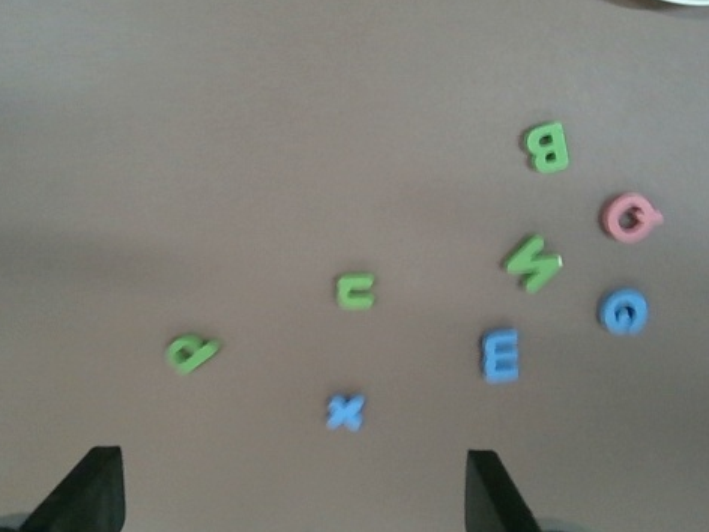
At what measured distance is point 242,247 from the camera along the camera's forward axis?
0.397 meters

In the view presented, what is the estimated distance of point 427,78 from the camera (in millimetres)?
378

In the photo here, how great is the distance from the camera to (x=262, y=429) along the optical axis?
43.4 centimetres

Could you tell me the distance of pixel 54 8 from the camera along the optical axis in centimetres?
34.7

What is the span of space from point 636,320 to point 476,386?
0.407 feet

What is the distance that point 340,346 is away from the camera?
42.2 cm

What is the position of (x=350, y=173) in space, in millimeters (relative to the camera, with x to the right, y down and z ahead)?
(-3, -62, 390)

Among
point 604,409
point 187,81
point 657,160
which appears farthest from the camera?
point 604,409

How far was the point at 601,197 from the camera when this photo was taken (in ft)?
1.341

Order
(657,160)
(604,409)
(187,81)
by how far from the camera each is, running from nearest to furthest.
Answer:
(187,81) < (657,160) < (604,409)

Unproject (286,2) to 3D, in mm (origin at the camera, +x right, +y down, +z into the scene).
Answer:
(-43, -164, 358)

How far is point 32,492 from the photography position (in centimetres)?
43.1

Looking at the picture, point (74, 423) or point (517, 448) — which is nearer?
point (74, 423)

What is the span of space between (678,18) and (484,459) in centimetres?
36.2

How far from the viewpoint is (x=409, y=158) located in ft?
1.281

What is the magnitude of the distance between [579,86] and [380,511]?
0.345 meters

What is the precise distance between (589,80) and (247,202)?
9.45 inches

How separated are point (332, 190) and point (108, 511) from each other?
0.914 feet

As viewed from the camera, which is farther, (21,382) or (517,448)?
(517,448)

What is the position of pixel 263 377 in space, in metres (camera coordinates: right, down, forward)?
(-0.067, 0.082, 0.423)

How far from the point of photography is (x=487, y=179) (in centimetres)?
39.9

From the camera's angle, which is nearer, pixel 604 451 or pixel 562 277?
pixel 562 277

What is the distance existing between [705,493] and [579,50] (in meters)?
0.367
